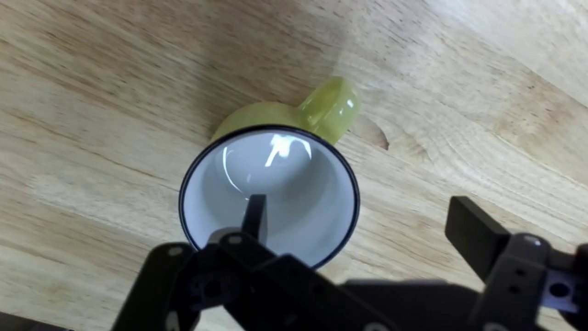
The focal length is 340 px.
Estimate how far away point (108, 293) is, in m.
0.29
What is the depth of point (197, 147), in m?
0.25
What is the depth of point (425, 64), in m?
0.24
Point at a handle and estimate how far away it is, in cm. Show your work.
Pixel: (329, 108)
Edges: (314, 91), (350, 125)
Span in pixels = √((350 - 314)² + (125 - 91)²) = 50 px
Actual span ≈ 3.2 cm
Depth = focal length · actual span / span in pixels = 340 · 3.2 / 50 = 21.8 cm
